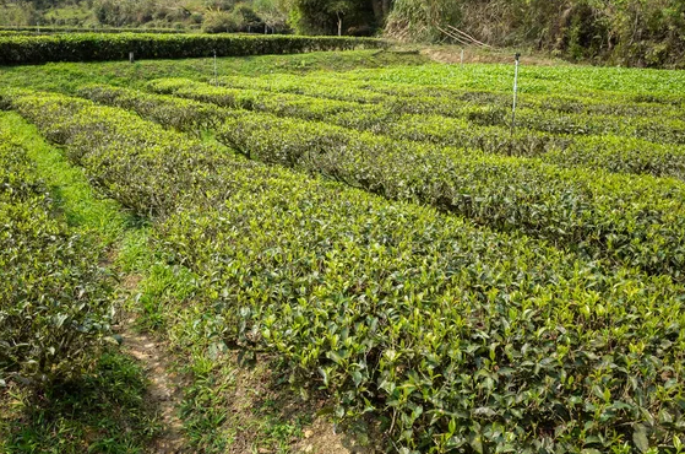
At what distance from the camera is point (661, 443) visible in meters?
2.07

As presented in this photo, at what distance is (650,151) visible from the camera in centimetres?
639

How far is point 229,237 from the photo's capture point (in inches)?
151

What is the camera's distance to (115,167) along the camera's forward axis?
598 centimetres

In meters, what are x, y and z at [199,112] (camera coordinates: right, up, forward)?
(-3.17, 2.53, 10.33)

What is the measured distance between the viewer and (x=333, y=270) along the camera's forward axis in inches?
125

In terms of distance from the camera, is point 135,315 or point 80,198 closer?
point 135,315

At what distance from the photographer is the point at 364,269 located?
322cm

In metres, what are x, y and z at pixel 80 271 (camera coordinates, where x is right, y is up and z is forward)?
(-1.86, -0.32, 3.31)

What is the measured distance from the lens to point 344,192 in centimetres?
494

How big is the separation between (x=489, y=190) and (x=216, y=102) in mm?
9230

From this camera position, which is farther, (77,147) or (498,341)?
(77,147)

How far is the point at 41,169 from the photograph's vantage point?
828 centimetres

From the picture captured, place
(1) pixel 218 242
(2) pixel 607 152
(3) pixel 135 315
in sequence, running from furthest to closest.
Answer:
(2) pixel 607 152
(3) pixel 135 315
(1) pixel 218 242

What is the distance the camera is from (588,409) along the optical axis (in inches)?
82.7

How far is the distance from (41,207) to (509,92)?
1265 centimetres

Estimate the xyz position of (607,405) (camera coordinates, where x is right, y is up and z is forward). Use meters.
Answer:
(1.16, -0.78, 2.08)

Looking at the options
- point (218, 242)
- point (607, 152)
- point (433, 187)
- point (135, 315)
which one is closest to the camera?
point (218, 242)

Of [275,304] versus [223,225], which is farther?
[223,225]

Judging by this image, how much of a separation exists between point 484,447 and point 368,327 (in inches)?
34.2

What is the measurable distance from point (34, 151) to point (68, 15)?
67.6m

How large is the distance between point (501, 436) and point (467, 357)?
462 millimetres

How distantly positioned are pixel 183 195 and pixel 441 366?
3.76 metres
